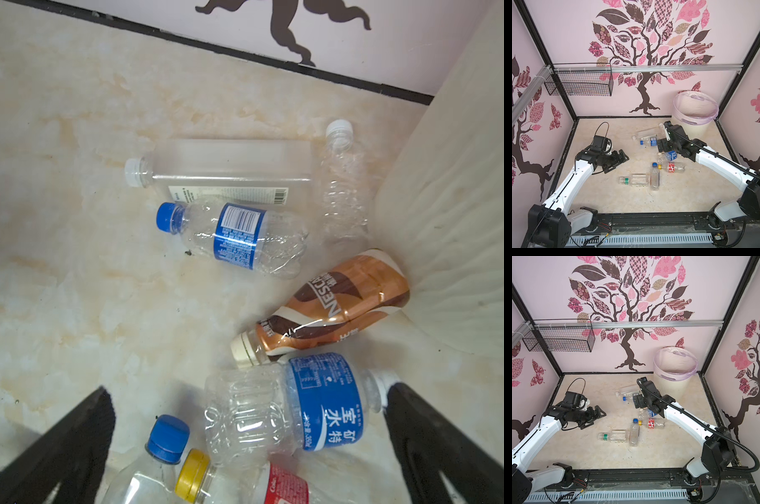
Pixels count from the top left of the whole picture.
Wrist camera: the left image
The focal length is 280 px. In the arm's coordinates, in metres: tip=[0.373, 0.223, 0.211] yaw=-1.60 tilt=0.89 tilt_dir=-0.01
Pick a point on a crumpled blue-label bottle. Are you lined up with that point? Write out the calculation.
Crumpled blue-label bottle: at (293, 409)
Spot straight below the gripper: (249, 386)
Error right in the picture: about 0.032 m
Error up in the picture: about -0.015 m
Picture right, in the arm's axes = (cos(yaw), sin(yaw)) = (cos(-1.60), sin(-1.60)) = (-0.029, -1.000)
Picture up, in the arm's axes = (-sin(yaw), cos(yaw)) = (1.000, -0.029)
Move = error right * picture right + error up * picture up = 0.032 * (-0.029, -1.000) + (-0.015) * (1.000, -0.029) = (-0.016, -0.032) m
New position = tip + move = (0.373, 0.223) + (-0.016, -0.032) = (0.357, 0.191) m
Length of the move = sqrt((-0.016)^2 + (-0.032)^2) = 0.036 m
Lined up (within 0.02 m)? 0.036 >= 0.02, so no
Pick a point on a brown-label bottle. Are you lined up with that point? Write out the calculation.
Brown-label bottle: at (333, 306)
Spot straight below the gripper: (249, 386)
Error right in the picture: about 0.072 m
Error up in the picture: about 0.057 m
Picture right, in the arm's axes = (cos(yaw), sin(yaw)) = (cos(-1.60), sin(-1.60)) = (-0.029, -1.000)
Picture up, in the arm's axes = (-sin(yaw), cos(yaw)) = (1.000, -0.029)
Move = error right * picture right + error up * picture up = 0.072 * (-0.029, -1.000) + 0.057 * (1.000, -0.029) = (0.055, -0.074) m
New position = tip + move = (0.373, 0.223) + (0.055, -0.074) = (0.428, 0.149) m
Length of the move = sqrt(0.055^2 + (-0.074)^2) = 0.092 m
Lined up (within 0.02 m)? 0.092 >= 0.02, so no
